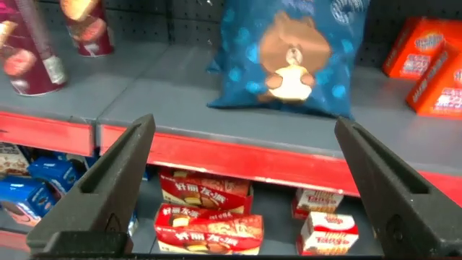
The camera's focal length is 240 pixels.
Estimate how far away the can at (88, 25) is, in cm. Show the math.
Physical span ≈ 6.7 cm
Edge pixels: (68, 31), (106, 21)
Apparent span = sqrt((106 - 68)^2 + (31 - 21)^2) = 39 px
Distance = focal length * physical span / apparent span = 240 * 6.7 / 39 = 41.2 cm
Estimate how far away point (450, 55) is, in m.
0.309
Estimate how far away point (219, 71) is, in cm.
42.4
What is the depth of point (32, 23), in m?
0.295
